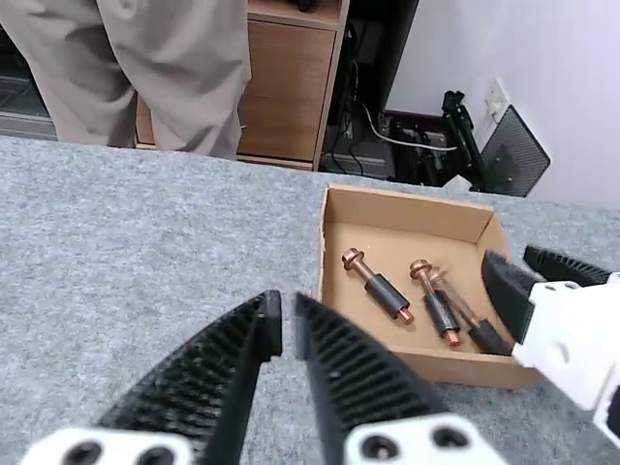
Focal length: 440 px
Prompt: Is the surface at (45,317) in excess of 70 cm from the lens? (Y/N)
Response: N

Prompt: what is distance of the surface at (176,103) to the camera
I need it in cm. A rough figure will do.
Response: 67 cm

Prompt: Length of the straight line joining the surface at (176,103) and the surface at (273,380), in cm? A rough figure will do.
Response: 50 cm

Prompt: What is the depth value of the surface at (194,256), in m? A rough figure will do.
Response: 0.37 m

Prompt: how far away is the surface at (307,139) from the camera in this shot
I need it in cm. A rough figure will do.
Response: 114 cm

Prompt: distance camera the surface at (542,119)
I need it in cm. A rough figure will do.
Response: 102 cm

